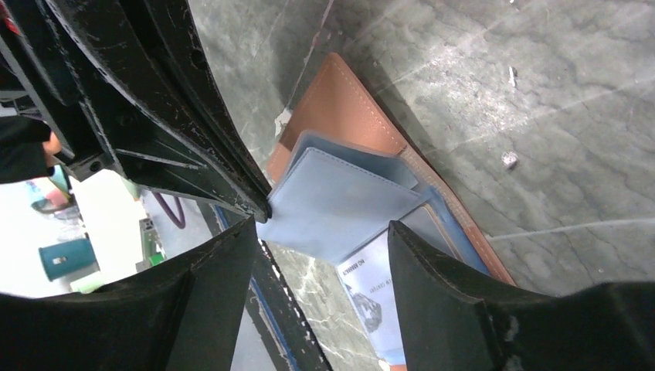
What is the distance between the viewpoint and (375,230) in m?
0.17

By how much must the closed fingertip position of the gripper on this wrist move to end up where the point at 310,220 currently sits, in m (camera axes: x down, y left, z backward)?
(0.000, 0.006, -0.021)

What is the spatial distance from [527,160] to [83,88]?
174mm

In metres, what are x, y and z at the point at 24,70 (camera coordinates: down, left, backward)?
(-0.044, 0.120, -0.129)

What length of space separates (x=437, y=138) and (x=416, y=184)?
0.02 meters

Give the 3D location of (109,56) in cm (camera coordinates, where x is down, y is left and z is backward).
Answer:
(-4.7, 8.4, -12.4)

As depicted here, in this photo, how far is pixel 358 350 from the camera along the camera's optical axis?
9.23 inches

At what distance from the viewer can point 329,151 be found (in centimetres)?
14.0

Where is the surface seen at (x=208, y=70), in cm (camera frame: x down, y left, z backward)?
(-5.3, 5.8, -15.5)

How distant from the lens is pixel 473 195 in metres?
0.14

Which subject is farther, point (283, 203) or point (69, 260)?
point (69, 260)

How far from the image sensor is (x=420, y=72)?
0.14m

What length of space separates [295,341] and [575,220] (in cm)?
27.0

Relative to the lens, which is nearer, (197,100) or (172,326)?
(172,326)

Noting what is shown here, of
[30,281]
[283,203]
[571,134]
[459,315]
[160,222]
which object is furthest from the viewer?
[30,281]

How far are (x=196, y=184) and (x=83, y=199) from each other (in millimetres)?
2996

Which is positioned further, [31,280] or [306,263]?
[31,280]

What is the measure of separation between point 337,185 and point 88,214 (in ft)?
9.78

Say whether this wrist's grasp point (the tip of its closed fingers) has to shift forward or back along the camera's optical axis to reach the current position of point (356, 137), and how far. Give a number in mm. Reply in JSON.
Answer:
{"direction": "forward", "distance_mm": 25}

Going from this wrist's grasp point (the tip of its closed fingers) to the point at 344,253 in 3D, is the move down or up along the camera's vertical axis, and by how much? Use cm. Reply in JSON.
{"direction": "down", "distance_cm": 2.1}

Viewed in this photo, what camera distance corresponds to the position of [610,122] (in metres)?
0.10

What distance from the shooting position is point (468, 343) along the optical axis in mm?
60

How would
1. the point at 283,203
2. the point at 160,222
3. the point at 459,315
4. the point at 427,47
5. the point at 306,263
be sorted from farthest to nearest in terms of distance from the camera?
the point at 160,222 > the point at 306,263 > the point at 283,203 > the point at 427,47 > the point at 459,315

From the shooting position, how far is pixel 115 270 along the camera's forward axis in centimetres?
232.5

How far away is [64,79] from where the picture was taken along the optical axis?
0.13 meters

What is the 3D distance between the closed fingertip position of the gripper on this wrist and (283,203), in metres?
0.02

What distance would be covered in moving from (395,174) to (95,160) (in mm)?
148
